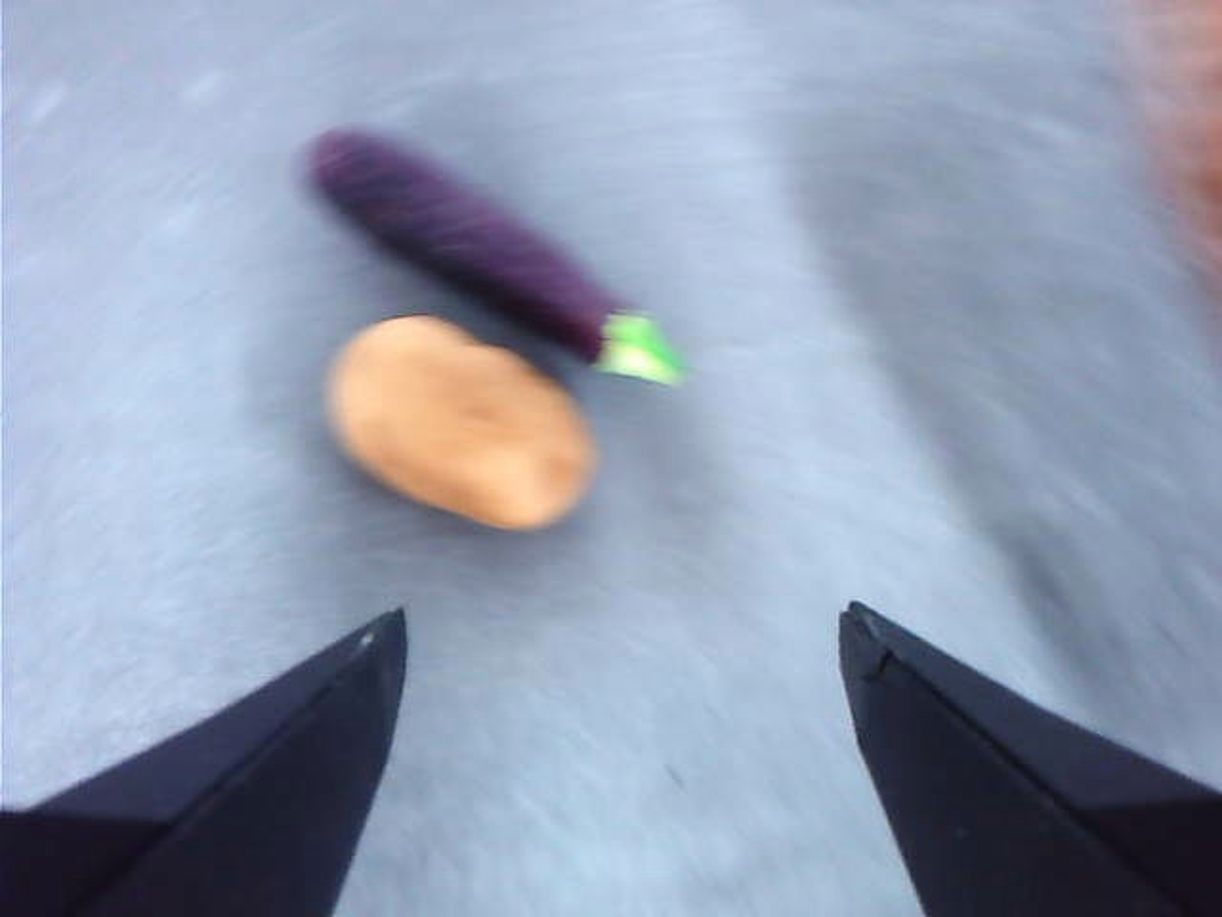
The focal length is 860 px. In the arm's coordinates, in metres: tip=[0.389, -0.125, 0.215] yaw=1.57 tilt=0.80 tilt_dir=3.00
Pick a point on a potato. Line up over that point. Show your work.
Potato: at (459, 423)
Spot straight below the gripper: (550, 764)
Gap right in the image ≈ -0.038 m
Gap up in the image ≈ 0.105 m
Image right, in the arm's axes = (cos(yaw), sin(yaw)) = (cos(1.57), sin(1.57)) = (0.001, 1.000)
Image up, in the arm's axes = (-sin(yaw), cos(yaw)) = (-1.000, 0.001)
Move = gap right × image right + gap up × image up = -0.038 × (0.001, 1.000) + 0.105 × (-1.000, 0.001) = (-0.105, -0.038) m
Goal = tip + move = (0.389, -0.125) + (-0.105, -0.038) = (0.284, -0.163) m
Distance to move = √((-0.105)² + (-0.038)²) = 0.112 m
Lined up to begin with (within 0.02 m)? 0.112 ≥ 0.02, so no
